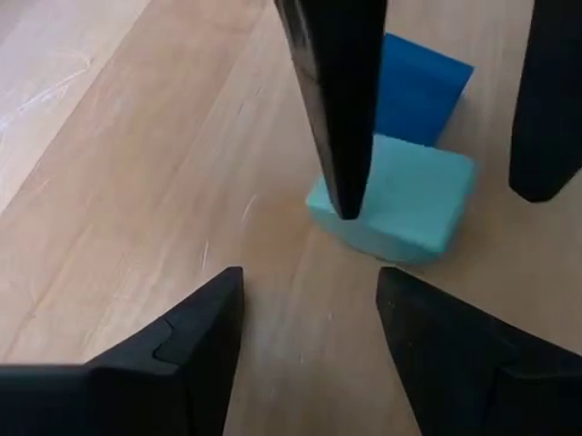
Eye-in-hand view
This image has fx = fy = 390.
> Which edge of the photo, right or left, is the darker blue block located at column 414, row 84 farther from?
Left
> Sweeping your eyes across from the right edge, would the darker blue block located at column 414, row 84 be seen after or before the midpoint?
Before
